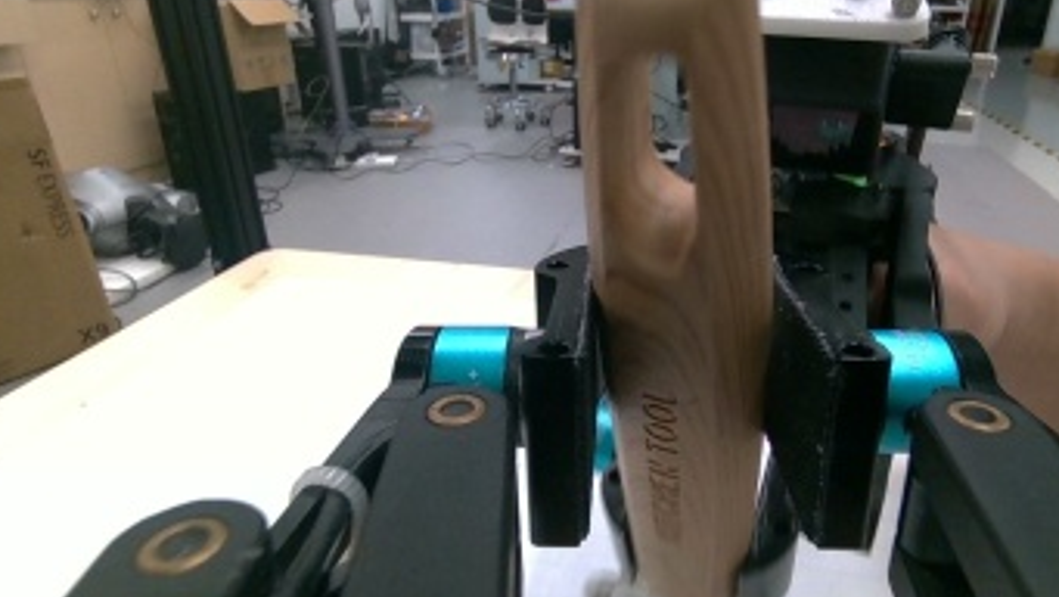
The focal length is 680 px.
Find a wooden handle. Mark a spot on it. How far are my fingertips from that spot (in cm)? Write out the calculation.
Where the fingertips would meet: pixel (669, 318), depth: about 11.4 cm
Wooden handle: pixel (669, 1), depth: about 7.4 cm
Ahead = object depth - fingertip depth = 7.4 - 11.4 = -4.0 cm
Right of the fingertips: about -0.3 cm
Down from the fingertips: about -3.7 cm
Distance = sqrt(ahead^2 + right^2 + down^2) = sqrt((-4.0)^2 + (-0.3)^2 + (-3.7)^2) = 5.5 cm
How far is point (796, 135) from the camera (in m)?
0.184
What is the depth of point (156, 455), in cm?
37.7
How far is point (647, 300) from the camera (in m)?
0.088
